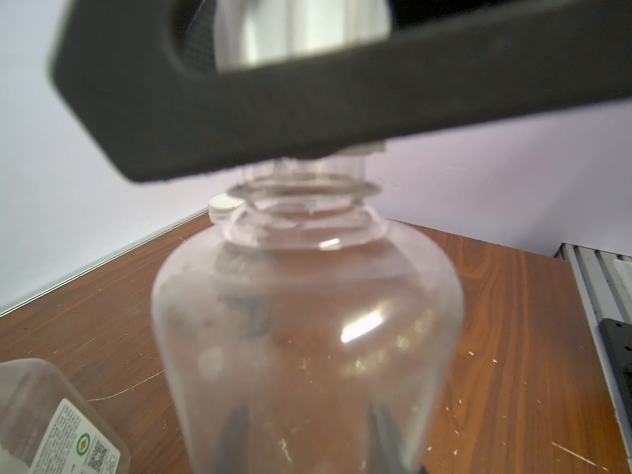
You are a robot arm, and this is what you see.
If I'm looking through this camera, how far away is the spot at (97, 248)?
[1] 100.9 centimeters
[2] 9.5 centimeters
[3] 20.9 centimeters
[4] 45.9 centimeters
[4] 45.9 centimeters
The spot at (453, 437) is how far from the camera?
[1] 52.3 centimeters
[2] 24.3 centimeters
[2] 24.3 centimeters
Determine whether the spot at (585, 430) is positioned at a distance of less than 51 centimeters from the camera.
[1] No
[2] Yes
[2] Yes
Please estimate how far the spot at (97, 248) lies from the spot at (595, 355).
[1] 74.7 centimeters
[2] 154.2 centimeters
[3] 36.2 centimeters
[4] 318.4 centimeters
[1] 74.7 centimeters
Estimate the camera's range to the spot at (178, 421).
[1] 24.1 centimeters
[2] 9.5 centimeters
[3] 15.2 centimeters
[1] 24.1 centimeters
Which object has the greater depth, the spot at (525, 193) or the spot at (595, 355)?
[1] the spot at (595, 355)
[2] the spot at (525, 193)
[2] the spot at (525, 193)
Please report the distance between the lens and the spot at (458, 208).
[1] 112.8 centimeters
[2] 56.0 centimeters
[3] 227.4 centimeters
[2] 56.0 centimeters
